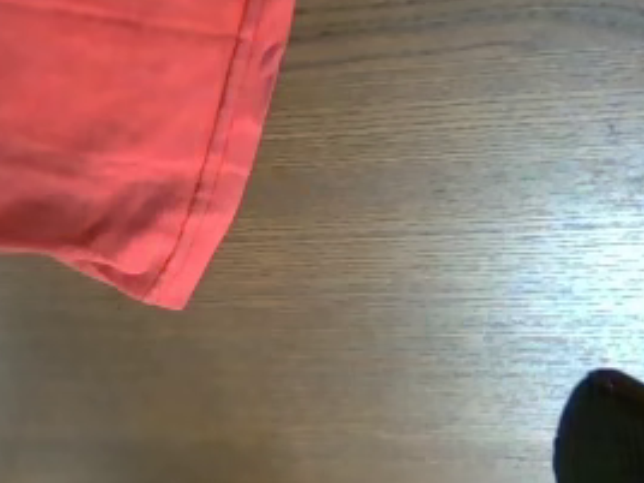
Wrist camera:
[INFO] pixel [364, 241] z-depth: 13.0 inches
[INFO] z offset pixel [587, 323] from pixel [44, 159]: 1.8 inches
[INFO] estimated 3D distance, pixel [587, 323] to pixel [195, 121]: 7.3 inches
